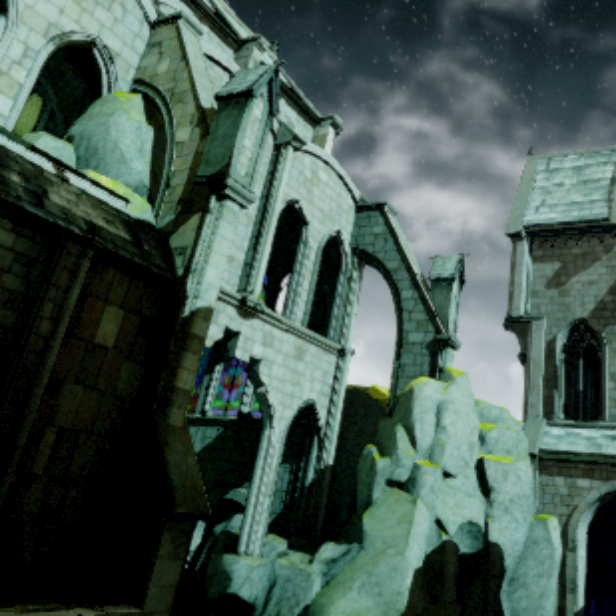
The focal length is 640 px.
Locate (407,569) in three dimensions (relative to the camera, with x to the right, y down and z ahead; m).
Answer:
(2.97, 7.18, 18.74)

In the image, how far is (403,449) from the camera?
68.5 feet

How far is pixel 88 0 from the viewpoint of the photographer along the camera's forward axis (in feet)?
56.1

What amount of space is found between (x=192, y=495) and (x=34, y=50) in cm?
1103

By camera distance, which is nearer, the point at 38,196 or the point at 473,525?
the point at 38,196

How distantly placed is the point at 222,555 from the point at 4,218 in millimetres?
14678

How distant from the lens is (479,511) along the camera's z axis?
20784 mm

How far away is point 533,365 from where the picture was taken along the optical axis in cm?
2603

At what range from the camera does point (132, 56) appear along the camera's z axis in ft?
59.7

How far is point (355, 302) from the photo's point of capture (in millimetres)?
26293

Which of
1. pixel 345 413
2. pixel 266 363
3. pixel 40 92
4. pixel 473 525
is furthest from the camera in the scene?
pixel 40 92

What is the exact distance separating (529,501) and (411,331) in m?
7.10

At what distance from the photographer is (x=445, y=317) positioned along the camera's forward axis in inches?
930

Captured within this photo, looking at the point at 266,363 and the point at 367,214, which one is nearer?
the point at 266,363

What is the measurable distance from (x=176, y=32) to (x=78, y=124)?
12.4ft

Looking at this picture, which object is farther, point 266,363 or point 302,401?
point 302,401

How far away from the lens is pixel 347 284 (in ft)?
87.2

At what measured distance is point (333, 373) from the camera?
1005 inches

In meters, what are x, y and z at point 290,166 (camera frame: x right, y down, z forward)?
(-0.52, -5.14, 22.83)

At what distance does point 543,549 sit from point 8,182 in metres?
18.5

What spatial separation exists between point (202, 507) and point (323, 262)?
644 inches

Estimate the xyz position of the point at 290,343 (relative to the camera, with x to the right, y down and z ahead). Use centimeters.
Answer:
(-43, 112, 2342)

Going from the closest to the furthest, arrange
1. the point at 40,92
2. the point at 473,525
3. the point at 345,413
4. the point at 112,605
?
the point at 112,605
the point at 473,525
the point at 345,413
the point at 40,92
